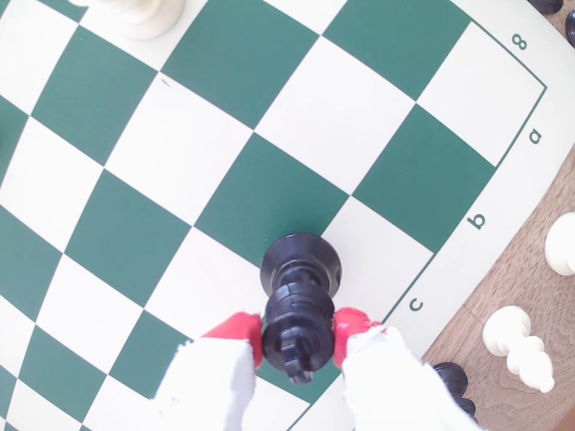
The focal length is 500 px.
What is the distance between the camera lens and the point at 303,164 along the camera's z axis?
0.158 m

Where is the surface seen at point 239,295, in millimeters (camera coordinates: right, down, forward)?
(-17, 28, 169)

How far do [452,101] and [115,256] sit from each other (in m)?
0.128

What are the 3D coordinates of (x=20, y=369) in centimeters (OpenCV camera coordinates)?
(-12.1, 6.9, 18.1)

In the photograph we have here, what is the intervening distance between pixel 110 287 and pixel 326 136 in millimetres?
94

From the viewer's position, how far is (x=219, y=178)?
0.160 metres

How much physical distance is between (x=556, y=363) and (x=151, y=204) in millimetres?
177

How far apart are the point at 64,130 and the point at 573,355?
0.226 meters

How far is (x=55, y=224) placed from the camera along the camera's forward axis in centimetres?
16.5

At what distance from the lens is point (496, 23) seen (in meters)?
0.144

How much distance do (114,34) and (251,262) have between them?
9.3cm

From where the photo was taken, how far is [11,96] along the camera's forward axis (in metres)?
0.153

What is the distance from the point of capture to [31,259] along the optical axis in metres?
0.168

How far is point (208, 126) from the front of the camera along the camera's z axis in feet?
0.511

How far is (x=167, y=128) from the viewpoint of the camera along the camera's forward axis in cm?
15.6

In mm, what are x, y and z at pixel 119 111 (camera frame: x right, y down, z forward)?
(-57, -35, 155)

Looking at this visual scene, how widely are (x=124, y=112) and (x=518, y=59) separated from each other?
13.7 cm

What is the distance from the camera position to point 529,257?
6.48 inches
